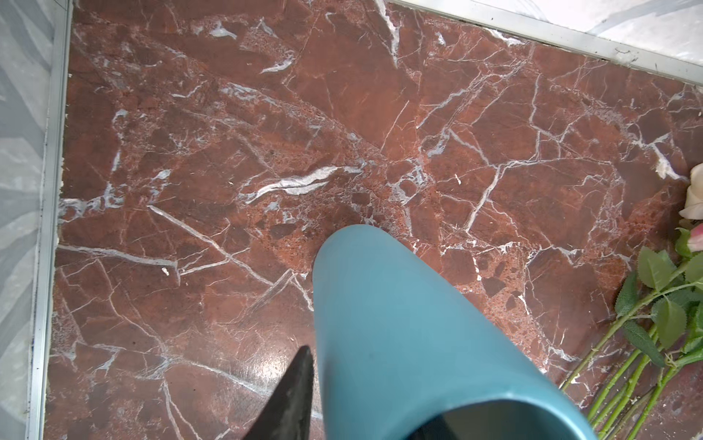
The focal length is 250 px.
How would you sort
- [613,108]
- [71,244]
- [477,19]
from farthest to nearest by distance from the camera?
1. [613,108]
2. [477,19]
3. [71,244]

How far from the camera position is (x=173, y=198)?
0.24 m

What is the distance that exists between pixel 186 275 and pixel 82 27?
0.768 feet

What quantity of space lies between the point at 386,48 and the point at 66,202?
0.35 meters

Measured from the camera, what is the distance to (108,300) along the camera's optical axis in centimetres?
24.5

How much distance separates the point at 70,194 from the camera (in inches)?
9.21

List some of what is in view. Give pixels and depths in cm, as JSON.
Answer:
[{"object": "teal vase", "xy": [399, 343], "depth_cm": 7.2}]

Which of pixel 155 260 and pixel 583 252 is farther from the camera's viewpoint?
pixel 583 252

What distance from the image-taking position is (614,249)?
0.32 metres

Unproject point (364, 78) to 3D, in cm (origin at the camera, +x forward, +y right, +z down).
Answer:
(26.1, 1.5, -13.9)

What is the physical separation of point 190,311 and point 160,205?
0.10 meters

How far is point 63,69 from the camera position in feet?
0.74

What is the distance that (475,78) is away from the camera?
276 millimetres

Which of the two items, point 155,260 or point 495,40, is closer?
point 155,260

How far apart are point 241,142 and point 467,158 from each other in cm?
24.5

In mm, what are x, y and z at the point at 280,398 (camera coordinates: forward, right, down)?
(68, -19, 46)

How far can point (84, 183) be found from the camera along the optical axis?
23.5cm

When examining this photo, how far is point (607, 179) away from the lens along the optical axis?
30.6 cm
